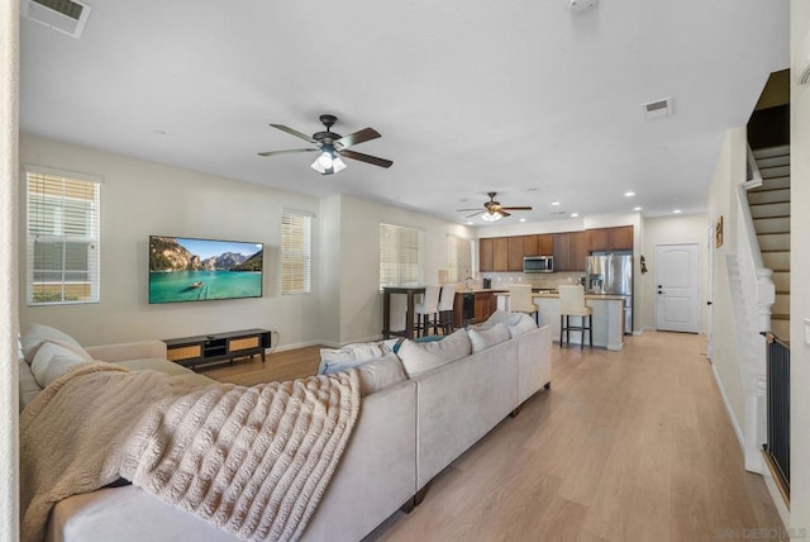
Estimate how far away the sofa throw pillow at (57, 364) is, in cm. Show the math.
Endpoints: (40, 386), (90, 358)
Real span ≈ 31.4 cm
Span in pixels = sqrt((90 - 40)^2 + (386 - 358)^2) = 57 px
Focal length ≈ 350 px
Distance = focal length * real span / span in pixels = 350 * 31.4 / 57 = 192.8 cm
